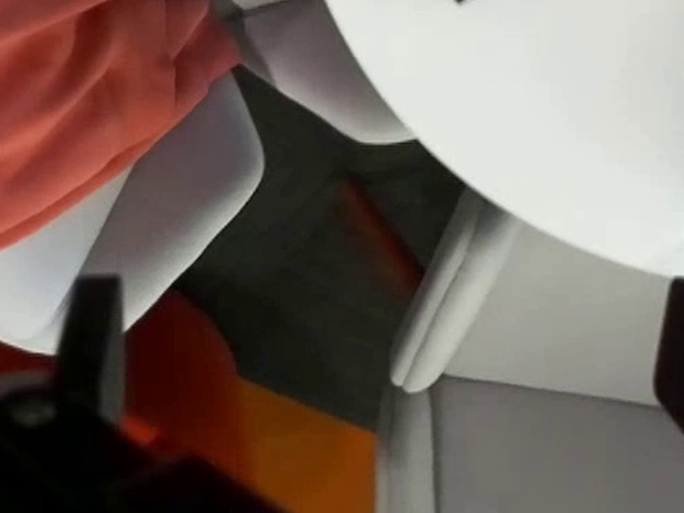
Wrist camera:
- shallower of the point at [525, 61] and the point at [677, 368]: the point at [677, 368]
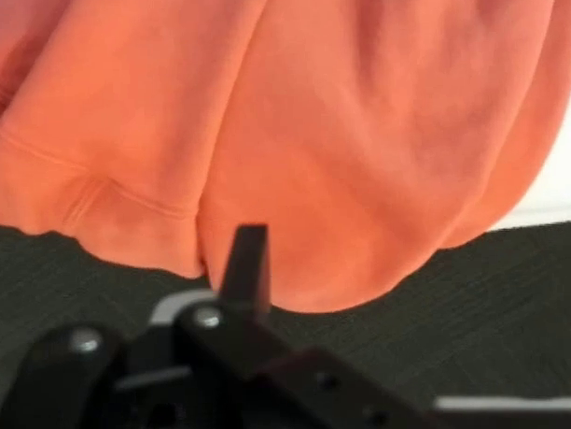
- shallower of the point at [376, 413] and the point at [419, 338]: the point at [376, 413]
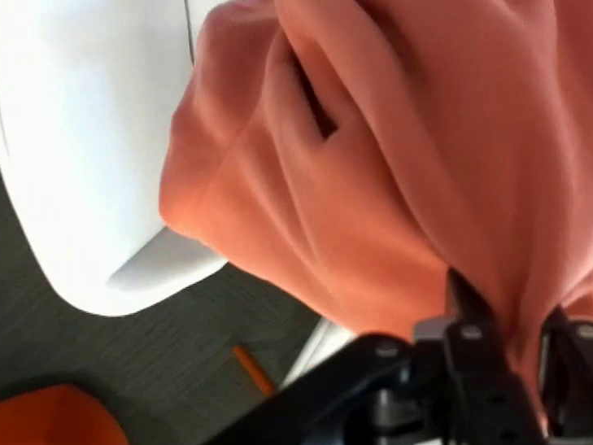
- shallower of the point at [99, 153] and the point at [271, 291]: the point at [99, 153]
